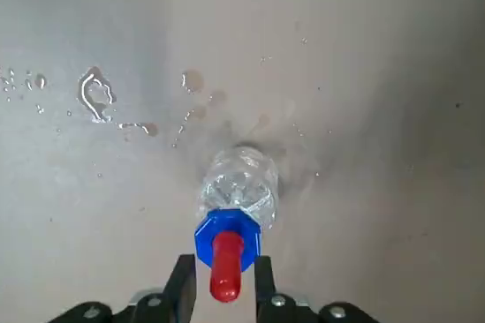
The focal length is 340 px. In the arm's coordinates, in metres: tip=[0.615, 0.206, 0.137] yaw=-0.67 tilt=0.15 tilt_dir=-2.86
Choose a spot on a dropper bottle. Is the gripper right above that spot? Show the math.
Dropper bottle: pixel (236, 191)
Spot straight below the gripper: (226, 272)
Gap right in the image ≈ -0.003 m
Gap up in the image ≈ 0.012 m
Image right, in the arm's axes = (cos(yaw), sin(yaw)) = (cos(-0.67), sin(-0.67)) = (0.784, -0.621)
Image up, in the arm's axes = (-sin(yaw), cos(yaw)) = (0.621, 0.784)
Move = gap right · image right + gap up · image up = -0.003 · (0.784, -0.621) + 0.012 · (0.621, 0.784) = (0.005, 0.011) m
New position = tip + move = (0.615, 0.206) + (0.005, 0.011) = (0.620, 0.217) m
Distance to move = √(0.005² + 0.011²) = 0.012 m
Lined up (within 0.02 m)? 0.012 < 0.02, so yes
